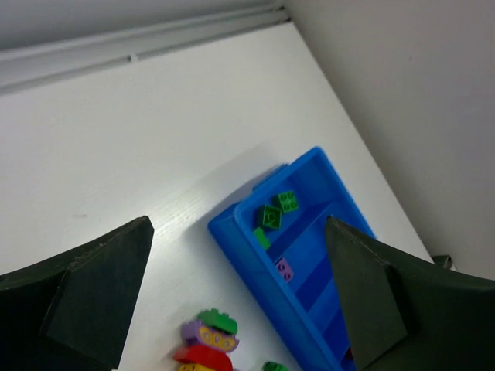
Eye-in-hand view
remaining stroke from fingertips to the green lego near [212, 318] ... 1 inch
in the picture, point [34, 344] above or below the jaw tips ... below
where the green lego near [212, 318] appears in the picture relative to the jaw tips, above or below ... below
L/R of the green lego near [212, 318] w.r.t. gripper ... left
